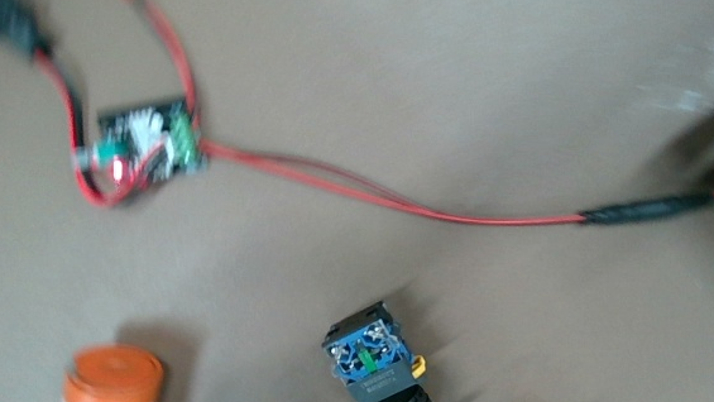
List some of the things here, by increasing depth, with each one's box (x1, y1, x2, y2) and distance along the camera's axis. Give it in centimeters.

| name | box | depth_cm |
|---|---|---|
| small circuit board | [76, 99, 207, 183] | 23.5 |
| red wire | [35, 52, 163, 207] | 24.2 |
| red wire | [240, 152, 421, 206] | 24.5 |

